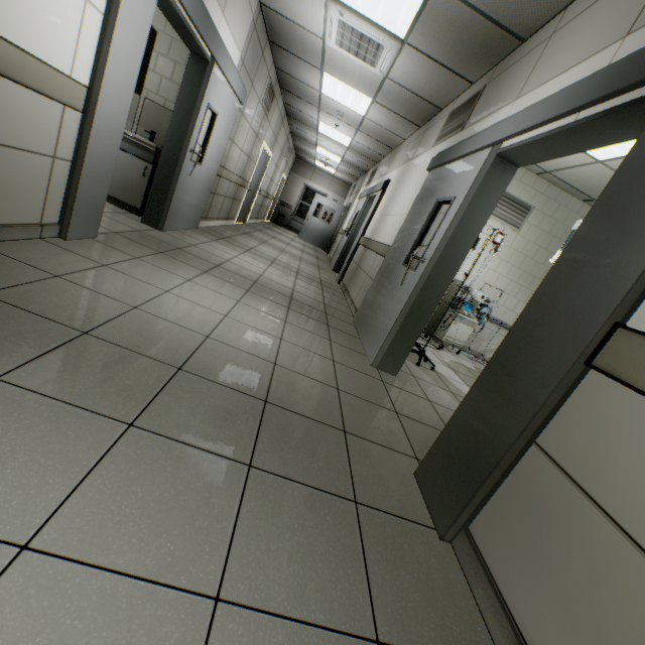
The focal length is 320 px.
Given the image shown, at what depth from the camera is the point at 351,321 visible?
4.48 metres

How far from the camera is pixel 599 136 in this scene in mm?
1812

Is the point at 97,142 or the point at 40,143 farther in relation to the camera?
the point at 97,142

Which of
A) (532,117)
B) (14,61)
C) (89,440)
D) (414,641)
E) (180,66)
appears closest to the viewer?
(414,641)

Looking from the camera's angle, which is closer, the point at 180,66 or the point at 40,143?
the point at 40,143

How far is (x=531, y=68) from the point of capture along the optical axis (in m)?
2.70

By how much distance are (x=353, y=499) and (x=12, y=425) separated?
1.30m

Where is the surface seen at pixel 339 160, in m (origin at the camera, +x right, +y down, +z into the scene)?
(0.61, -5.96, 11.88)

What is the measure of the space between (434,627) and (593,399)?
3.14 feet

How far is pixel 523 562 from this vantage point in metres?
1.16

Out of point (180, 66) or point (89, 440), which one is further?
point (180, 66)

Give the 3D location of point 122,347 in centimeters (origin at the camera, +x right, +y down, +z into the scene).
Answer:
(-106, 13, 170)

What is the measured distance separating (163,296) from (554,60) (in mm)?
3425

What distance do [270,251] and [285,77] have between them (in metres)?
3.50

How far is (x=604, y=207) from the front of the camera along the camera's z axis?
1356mm

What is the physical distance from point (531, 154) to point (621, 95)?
0.87 meters

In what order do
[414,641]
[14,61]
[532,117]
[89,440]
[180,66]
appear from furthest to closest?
1. [180,66]
2. [532,117]
3. [14,61]
4. [89,440]
5. [414,641]

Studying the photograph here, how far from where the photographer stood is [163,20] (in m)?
4.32

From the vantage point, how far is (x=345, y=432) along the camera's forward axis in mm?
1902

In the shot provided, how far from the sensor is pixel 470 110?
12.1 feet

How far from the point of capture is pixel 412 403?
2.78 metres

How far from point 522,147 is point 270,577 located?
9.55ft

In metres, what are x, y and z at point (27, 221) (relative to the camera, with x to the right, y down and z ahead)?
(-2.11, -0.73, 2.31)
